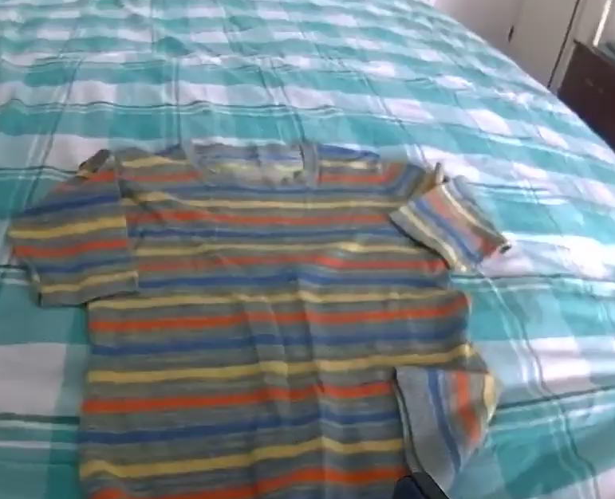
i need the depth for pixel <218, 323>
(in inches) 16.0
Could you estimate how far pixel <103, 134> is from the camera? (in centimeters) 60.9
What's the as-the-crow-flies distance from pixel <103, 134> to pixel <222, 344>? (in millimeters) 378
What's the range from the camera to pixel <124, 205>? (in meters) 0.510
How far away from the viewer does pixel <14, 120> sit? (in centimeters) 59.2
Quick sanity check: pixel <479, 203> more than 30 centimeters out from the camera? yes
